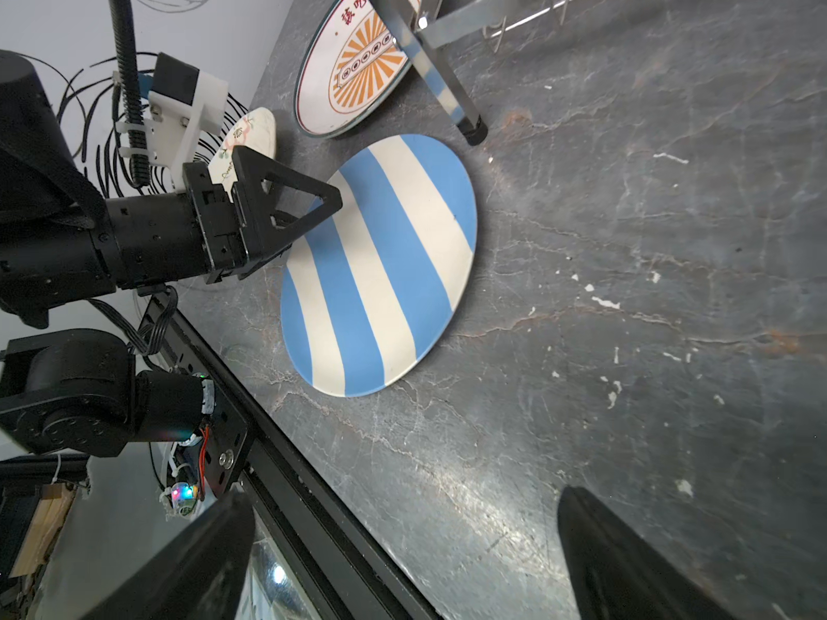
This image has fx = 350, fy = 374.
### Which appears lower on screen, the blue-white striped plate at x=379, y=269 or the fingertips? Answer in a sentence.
The fingertips are lower in the image.

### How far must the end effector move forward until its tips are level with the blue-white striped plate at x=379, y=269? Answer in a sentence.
In the gripper's forward direction, the gap from the tips to the blue-white striped plate measures 190 millimeters.

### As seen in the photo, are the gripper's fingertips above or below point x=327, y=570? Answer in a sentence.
The gripper's fingertips appear above point x=327, y=570 in the photo.

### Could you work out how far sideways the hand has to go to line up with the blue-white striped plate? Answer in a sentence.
With respect to the gripper tips, the lateral displacement of the blue-white striped plate is 16 millimeters to the left.

